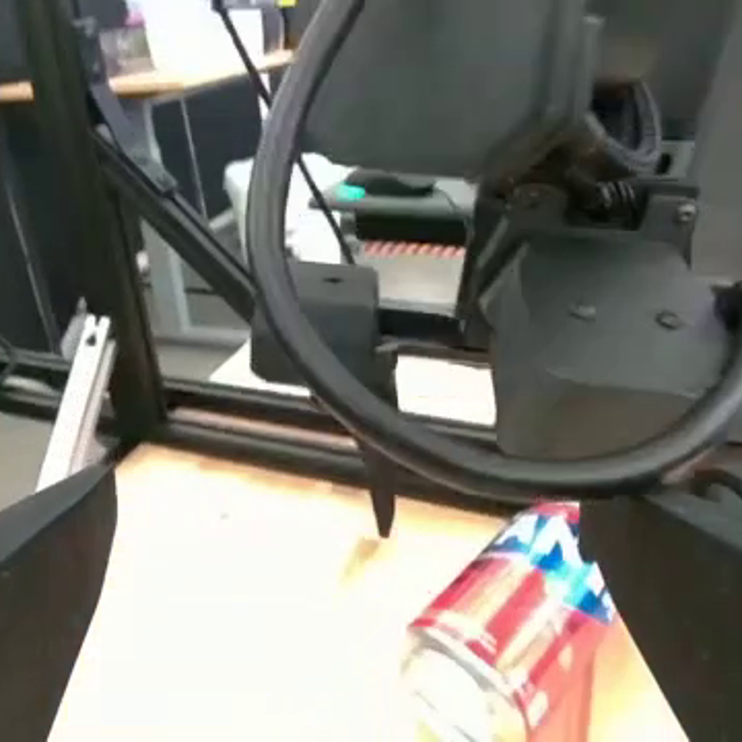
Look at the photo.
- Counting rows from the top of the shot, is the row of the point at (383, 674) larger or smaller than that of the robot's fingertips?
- larger
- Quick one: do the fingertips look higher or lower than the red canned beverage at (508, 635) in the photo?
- higher
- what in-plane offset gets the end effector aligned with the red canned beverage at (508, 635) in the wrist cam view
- 7.7cm to the right, 13.7cm down
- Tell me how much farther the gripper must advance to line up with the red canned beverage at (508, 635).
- about 11.9cm
